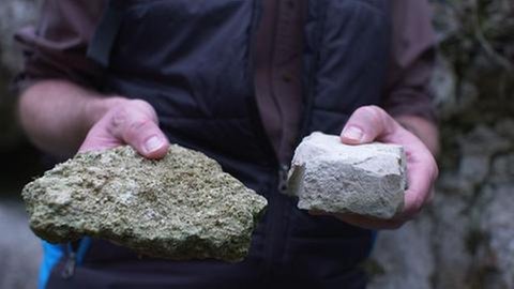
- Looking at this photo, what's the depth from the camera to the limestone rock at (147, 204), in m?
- The depth is 1.212 metres.
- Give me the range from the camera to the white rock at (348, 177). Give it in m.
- Roughly 1.237 metres.
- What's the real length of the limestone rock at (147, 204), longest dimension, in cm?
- I'd guess 19.9 centimetres.
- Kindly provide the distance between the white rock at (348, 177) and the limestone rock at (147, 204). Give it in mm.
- Approximately 174 millimetres.
